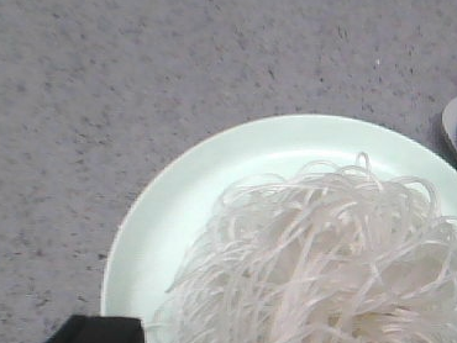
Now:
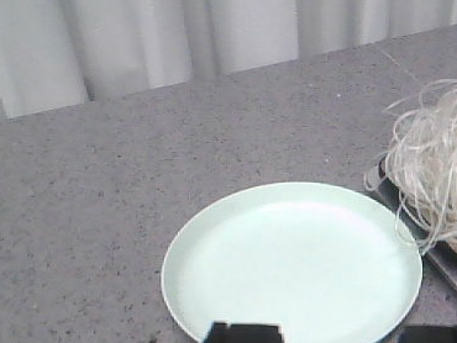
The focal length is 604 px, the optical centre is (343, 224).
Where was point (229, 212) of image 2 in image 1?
[225, 155]
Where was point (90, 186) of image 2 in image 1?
[5, 61]
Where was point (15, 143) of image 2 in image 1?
out of view
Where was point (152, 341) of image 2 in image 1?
out of view
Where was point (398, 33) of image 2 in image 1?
out of view
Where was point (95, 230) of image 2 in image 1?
[9, 152]
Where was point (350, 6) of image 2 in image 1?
out of view
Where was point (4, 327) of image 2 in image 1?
out of view
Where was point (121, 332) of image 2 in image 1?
out of view
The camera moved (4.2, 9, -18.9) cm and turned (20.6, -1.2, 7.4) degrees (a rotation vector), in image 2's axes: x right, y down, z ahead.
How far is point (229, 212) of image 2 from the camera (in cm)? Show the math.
In image 1: (225, 155)
Lens distortion: small
With the camera's turn undone = (225, 155) rotated by (-20.6, 1.2, -7.4) degrees = (241, 390)
Parallax in y = 390 - 212 = 178 px
Pixels from centre = 390 - 224 = 166 px
Depth = (focal length * move down - pixels from centre * move ahead) / parallax = (604 * 9 - 166 * (-18.9)) / 178 = (5436 - (-3137.4)) / 178 = 8573.4 / 178 = 48.2 cm
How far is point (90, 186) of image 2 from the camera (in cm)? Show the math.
In image 1: (5, 61)
Lens distortion: small
With the camera's turn undone = (5, 61) rotated by (-20.6, 1.2, -7.4) degrees = (24, 325)
Parallax in y = 325 - 186 = 139 px
Pixels from centre = 325 - 224 = 101 px
Depth = (focal length * move down - pixels from centre * move ahead) / parallax = (604 * 9 - 101 * (-18.9)) / 139 = (5436 - (-1908.9)) / 139 = 7344.9 / 139 = 52.8 cm
